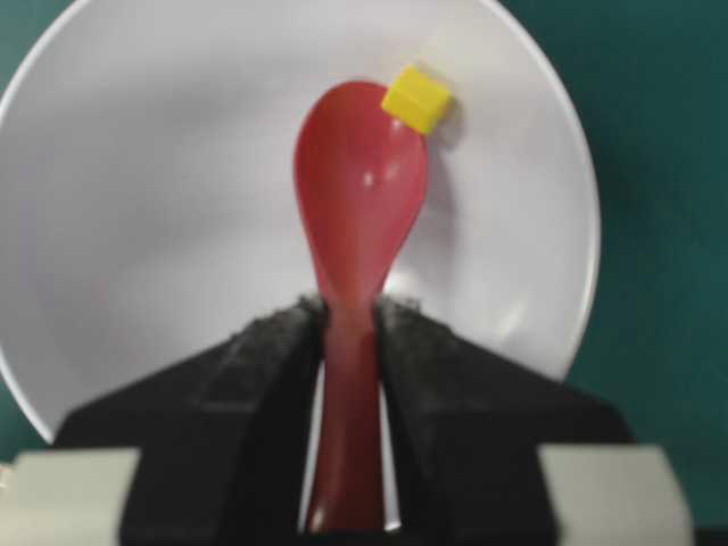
**Is there a spoon in this image?**
Yes

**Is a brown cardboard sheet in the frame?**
No

**Estimate the camera's range to the bowl at <148, 216>. Don't guess: give null if it isn't shown.**
Roughly 8.6 in

